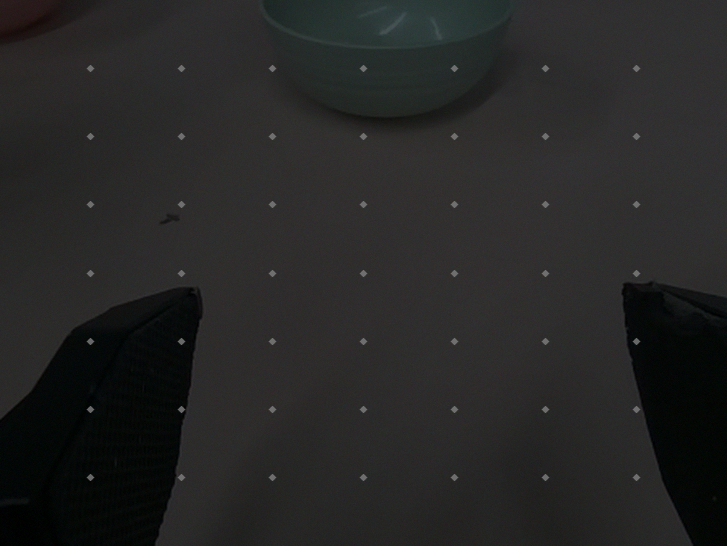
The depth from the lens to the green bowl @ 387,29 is 37.1 cm.
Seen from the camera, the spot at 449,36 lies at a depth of 37.2 cm.
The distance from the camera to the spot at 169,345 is 8.8 cm.
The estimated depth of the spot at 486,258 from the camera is 25.9 cm.
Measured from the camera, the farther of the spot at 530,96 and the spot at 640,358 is the spot at 530,96.
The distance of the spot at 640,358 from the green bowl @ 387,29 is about 31.7 cm.
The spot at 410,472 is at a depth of 18.8 cm.
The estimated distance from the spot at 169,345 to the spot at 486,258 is 18.8 cm.
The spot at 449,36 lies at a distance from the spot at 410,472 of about 27.3 cm.
